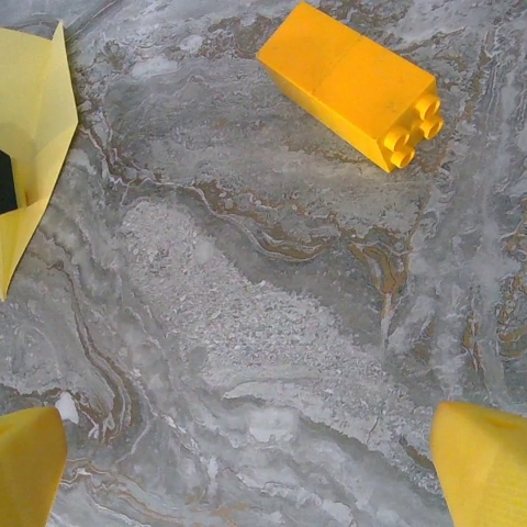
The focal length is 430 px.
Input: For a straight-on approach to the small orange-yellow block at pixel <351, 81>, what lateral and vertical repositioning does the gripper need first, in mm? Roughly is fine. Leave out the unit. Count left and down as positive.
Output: -43, -65
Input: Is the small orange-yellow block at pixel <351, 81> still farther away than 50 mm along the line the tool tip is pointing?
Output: yes
